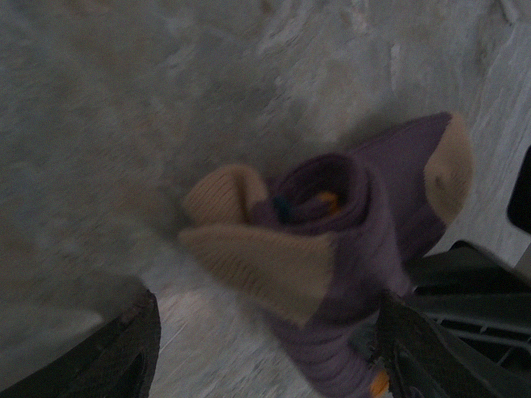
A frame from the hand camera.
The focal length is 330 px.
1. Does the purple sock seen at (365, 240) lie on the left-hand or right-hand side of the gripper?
right
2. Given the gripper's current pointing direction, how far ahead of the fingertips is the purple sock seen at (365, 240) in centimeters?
1.1 centimeters
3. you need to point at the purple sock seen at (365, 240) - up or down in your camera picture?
up
